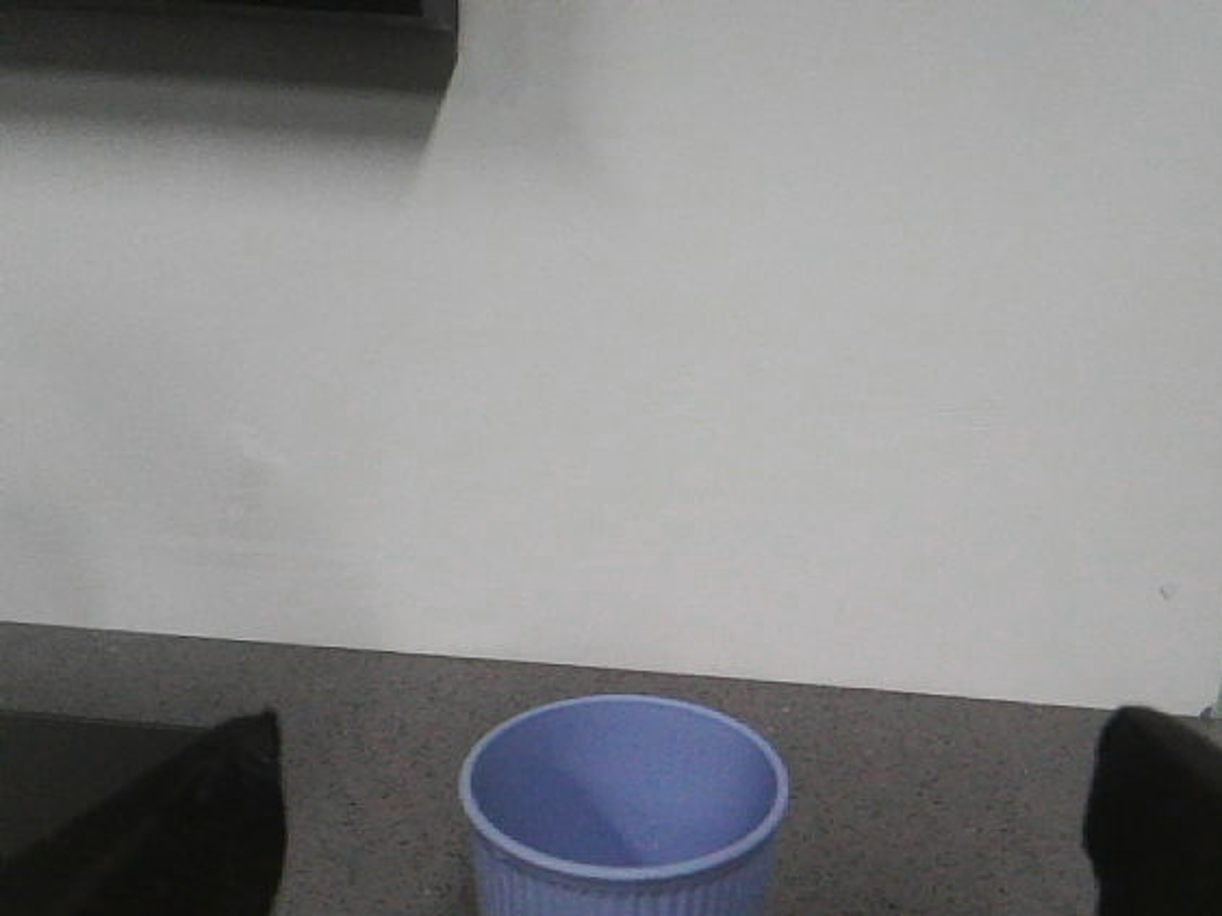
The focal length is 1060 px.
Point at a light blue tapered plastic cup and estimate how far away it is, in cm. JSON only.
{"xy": [624, 812], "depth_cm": 30.6}
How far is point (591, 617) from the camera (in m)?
0.571
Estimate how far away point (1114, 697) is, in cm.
55.6
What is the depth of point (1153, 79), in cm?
46.4
